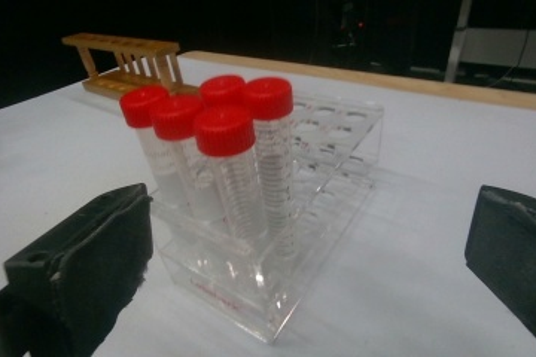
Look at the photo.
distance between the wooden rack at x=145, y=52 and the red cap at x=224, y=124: 0.33 m.
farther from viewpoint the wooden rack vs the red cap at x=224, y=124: The wooden rack.
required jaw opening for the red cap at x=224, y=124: 0.02 m.
